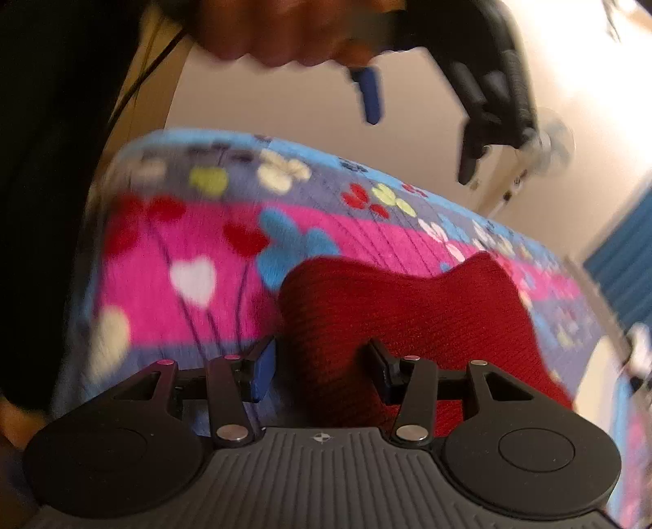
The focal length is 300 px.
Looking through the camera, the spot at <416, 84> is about 117.6 cm away.
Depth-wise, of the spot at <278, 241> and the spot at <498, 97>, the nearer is the spot at <498, 97>.
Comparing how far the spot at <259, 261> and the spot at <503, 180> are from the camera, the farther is the spot at <503, 180>.
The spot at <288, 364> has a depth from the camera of 14.3 cm.
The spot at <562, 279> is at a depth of 92.1 cm.
